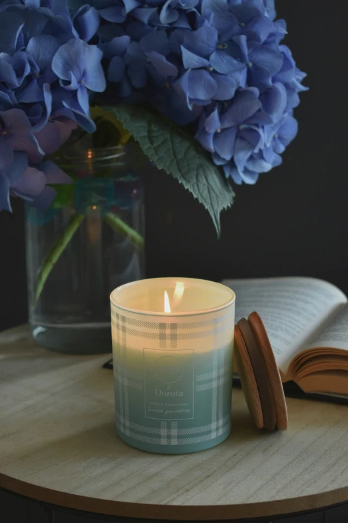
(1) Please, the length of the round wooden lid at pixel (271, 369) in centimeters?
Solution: About 7.8 cm
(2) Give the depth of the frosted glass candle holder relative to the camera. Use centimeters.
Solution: About 63.0 cm
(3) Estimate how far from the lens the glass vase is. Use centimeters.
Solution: About 79.3 cm
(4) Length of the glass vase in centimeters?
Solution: About 16.3 cm
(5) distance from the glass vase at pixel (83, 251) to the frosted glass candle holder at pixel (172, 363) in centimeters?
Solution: About 19.1 cm
